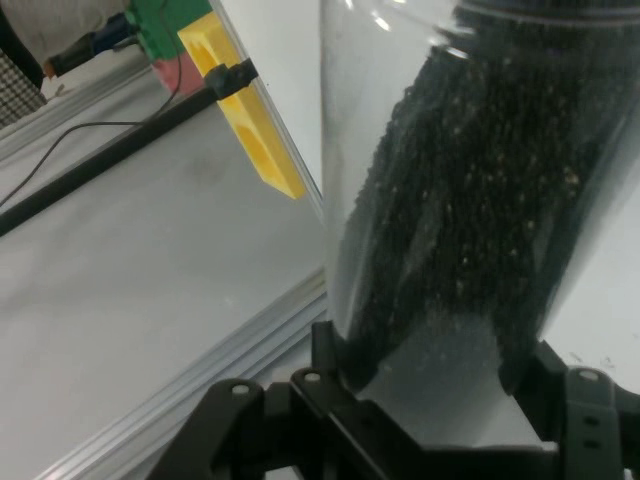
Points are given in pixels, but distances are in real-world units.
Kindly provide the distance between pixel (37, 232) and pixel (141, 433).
~1042 millimetres
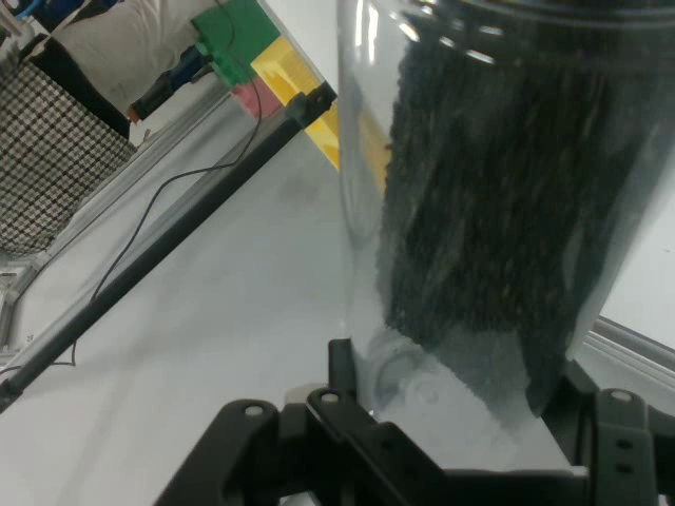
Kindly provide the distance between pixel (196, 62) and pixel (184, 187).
~555 millimetres
